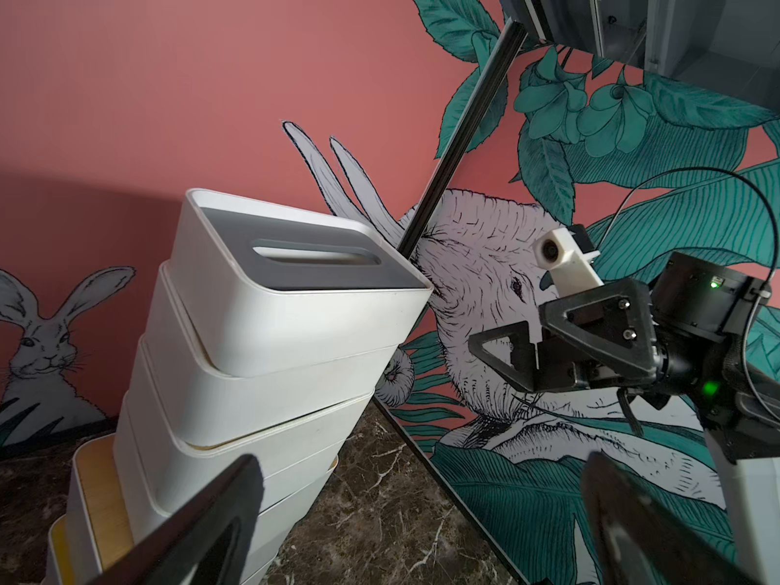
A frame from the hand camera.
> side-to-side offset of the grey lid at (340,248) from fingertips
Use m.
left 0.067 m
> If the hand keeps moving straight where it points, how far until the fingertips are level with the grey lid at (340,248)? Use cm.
20.4 cm
